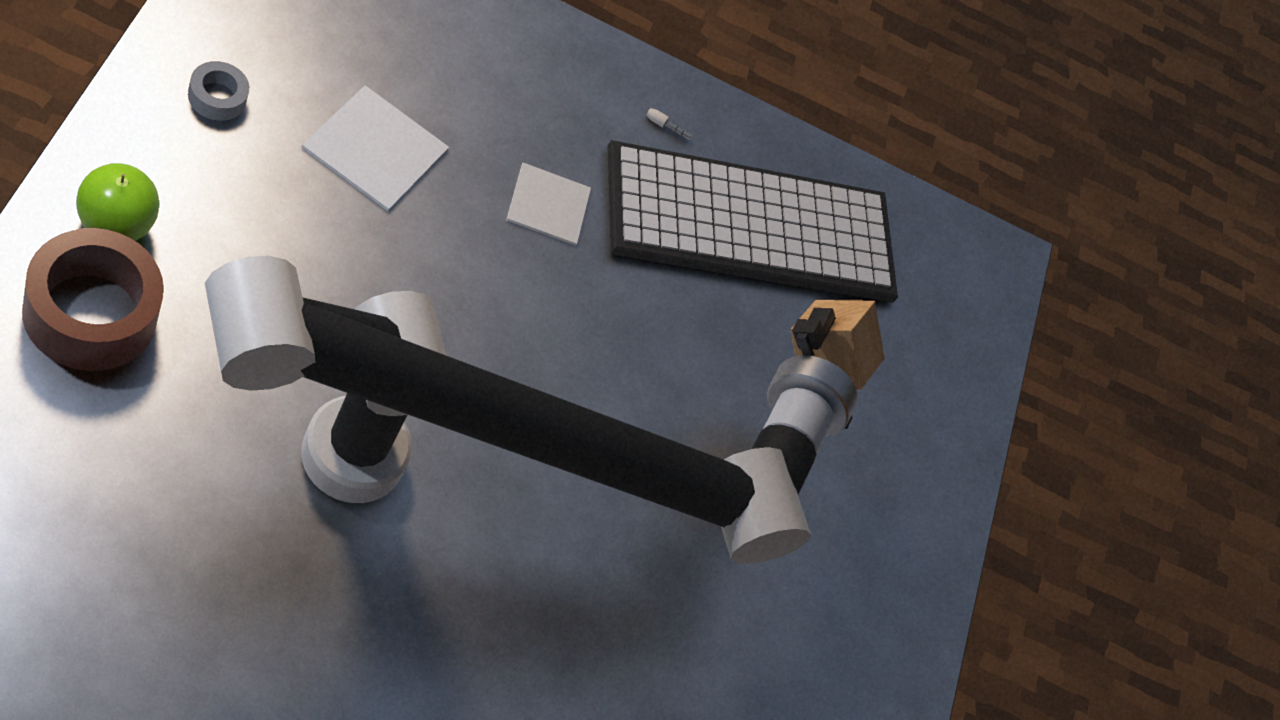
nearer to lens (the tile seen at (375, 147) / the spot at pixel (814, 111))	the tile seen at (375, 147)
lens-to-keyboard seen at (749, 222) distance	1.8 m
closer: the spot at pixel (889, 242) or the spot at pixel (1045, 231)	the spot at pixel (889, 242)
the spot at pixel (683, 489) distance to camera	1.4 m
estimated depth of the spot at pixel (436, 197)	1.7 m
